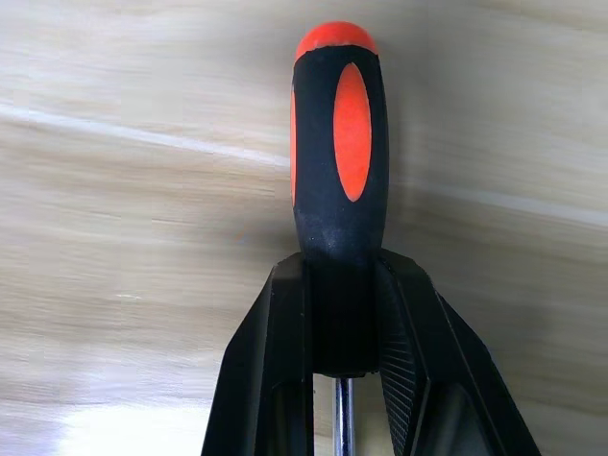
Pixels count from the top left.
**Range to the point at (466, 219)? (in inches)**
The point at (466, 219) lies at roughly 5 inches from the camera.

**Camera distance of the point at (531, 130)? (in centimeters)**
From the viewpoint of this photo, the point at (531, 130) is 12 centimeters away.

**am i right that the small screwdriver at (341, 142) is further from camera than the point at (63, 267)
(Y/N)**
N

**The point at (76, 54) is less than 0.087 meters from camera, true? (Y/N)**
N

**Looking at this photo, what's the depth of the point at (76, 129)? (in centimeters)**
From where the picture was taken, the point at (76, 129) is about 12 centimeters away.

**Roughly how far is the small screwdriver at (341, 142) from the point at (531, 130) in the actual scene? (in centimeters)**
Between the small screwdriver at (341, 142) and the point at (531, 130), the distance is 7 centimeters.

